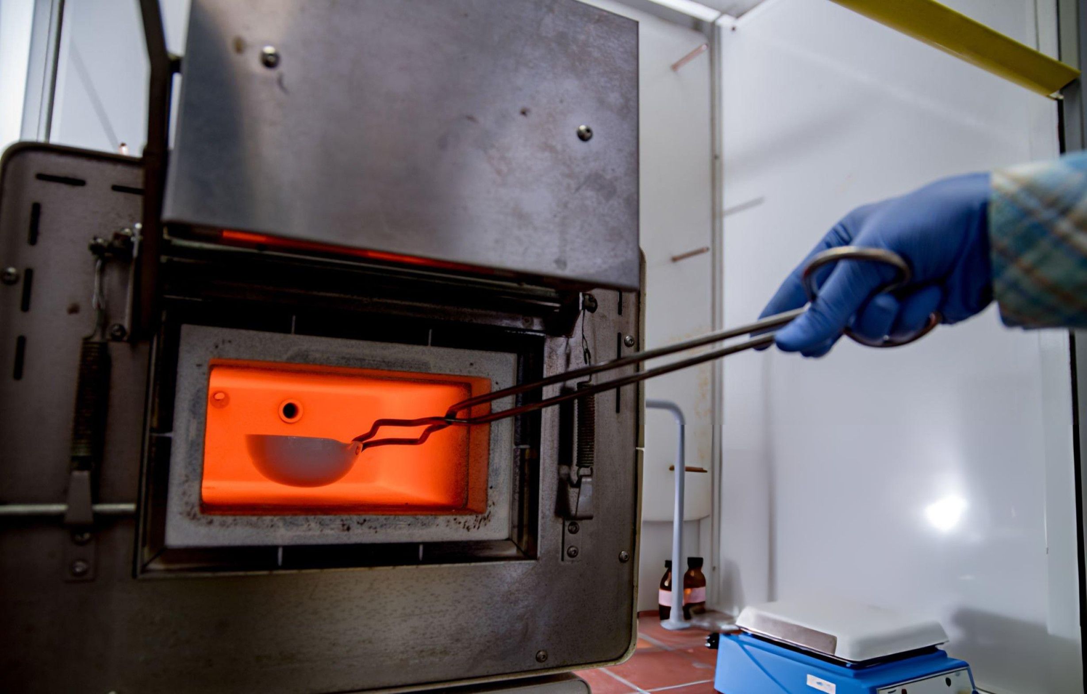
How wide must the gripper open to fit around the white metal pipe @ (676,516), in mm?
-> 16 millimeters
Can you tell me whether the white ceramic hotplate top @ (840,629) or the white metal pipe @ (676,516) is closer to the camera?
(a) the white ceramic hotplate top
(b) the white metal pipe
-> (a)
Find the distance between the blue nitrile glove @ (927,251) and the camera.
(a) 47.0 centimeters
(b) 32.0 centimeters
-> (a)
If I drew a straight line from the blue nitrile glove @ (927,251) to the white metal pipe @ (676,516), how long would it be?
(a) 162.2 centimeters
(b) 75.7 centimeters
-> (b)
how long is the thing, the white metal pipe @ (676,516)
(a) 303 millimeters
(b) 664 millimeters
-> (a)
